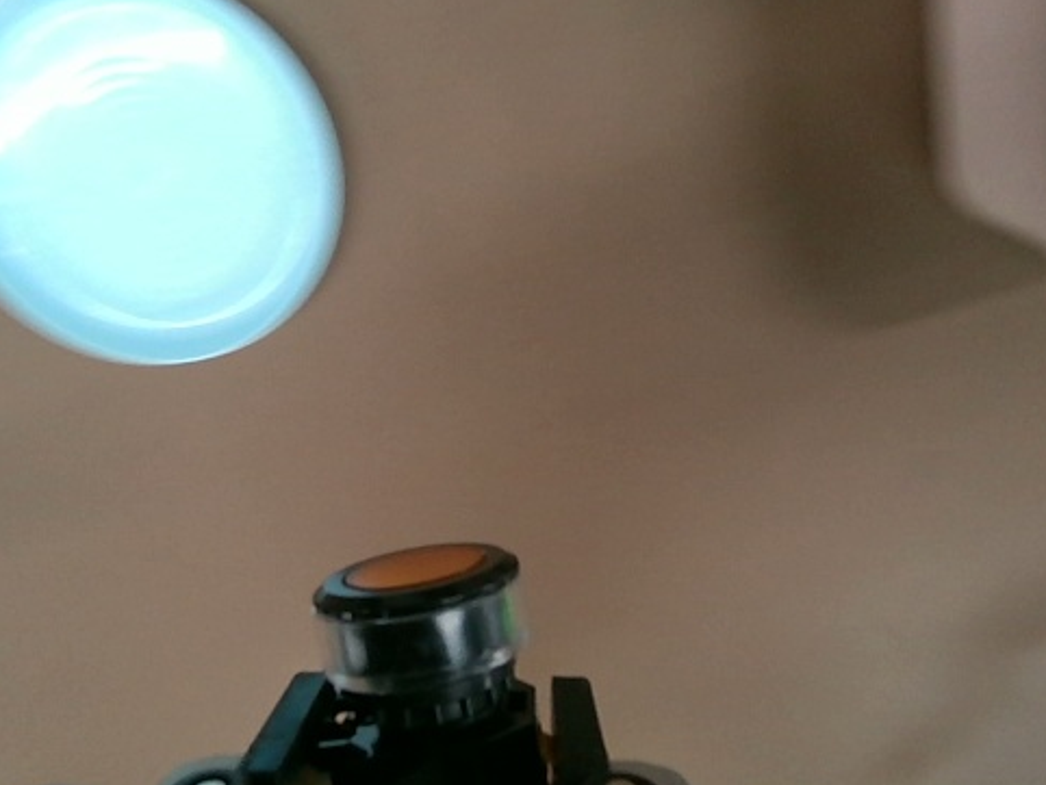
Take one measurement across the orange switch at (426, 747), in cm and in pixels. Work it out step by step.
Physical span ≈ 3.3 cm
Opposite edges: (333, 758), (540, 735)
Span in the image = sqrt((540 - 333)^2 + (758 - 735)^2) = 208 px
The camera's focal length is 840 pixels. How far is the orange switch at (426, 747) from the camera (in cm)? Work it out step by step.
Depth = focal length * physical span / span in the image = 840 * 3.3 / 208 = 13.3 cm
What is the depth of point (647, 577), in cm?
55.7
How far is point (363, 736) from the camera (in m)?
0.134
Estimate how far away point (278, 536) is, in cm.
51.3
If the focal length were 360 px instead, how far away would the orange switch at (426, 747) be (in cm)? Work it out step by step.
Depth = focal length * physical span / span in the image = 360 * 3.3 / 208 = 5.7 cm
